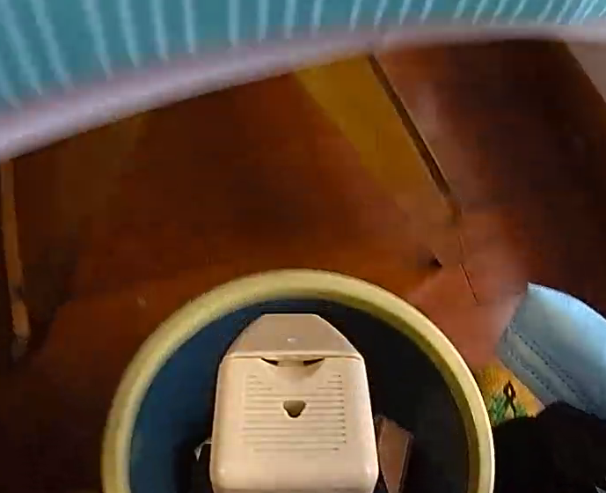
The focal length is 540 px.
What's the camera depth reading for pixel (523, 222)? Answer in cm. The depth is 67.9 cm.
The round trash bin seen at (139, 381) or the beige plastic box seen at (293, 434), which one's closer? The closer one is the beige plastic box.
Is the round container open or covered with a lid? The round container is open at the top.
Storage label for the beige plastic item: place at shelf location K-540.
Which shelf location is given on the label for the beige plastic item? The label gives shelf location K-540.
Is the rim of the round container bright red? No, the rim is a pale yellow colour.
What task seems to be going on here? Putting an item into or taking it out of a bin
